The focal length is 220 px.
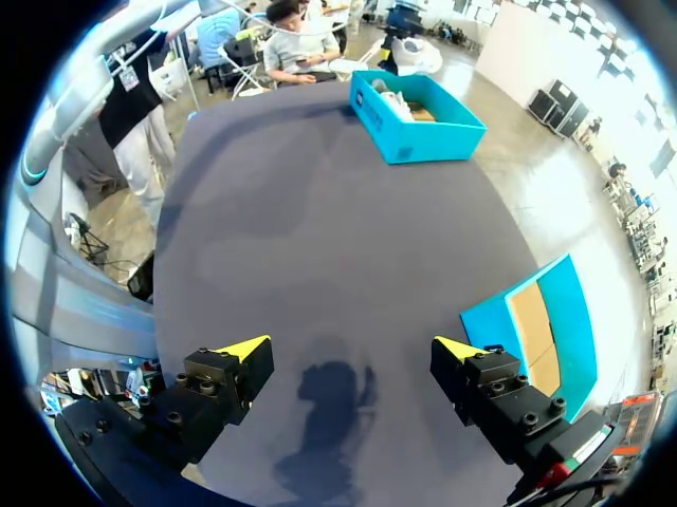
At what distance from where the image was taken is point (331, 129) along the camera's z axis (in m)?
0.59

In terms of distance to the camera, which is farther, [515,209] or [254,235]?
[515,209]

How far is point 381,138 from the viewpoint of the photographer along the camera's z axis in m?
0.53

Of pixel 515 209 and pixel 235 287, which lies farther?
pixel 515 209

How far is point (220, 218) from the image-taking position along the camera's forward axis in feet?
1.45

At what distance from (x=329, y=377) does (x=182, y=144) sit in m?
0.86

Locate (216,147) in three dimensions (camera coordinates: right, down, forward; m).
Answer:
(-0.428, -0.351, 0.533)

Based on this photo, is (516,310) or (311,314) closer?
(311,314)

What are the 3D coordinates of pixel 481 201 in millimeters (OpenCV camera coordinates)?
(364, -166, 541)

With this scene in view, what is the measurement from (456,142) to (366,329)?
0.54 meters

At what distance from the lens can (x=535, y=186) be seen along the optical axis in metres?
1.88

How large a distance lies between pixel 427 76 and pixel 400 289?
79.7 centimetres

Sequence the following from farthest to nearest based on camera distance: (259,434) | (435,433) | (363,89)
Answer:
(363,89), (435,433), (259,434)

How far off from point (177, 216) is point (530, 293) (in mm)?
939

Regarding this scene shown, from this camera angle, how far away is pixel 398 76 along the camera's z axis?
59.1cm

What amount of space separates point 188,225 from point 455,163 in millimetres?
760

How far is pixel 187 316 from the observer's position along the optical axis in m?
0.35

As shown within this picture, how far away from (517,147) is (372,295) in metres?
3.28

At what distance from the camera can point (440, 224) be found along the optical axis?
1.607 ft

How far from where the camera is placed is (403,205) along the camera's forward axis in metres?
0.50

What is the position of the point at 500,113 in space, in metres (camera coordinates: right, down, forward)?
(2.528, -2.512, 2.564)

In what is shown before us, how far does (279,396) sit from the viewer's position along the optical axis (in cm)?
32.4

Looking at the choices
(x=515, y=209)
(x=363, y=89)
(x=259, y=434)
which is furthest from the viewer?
(x=515, y=209)
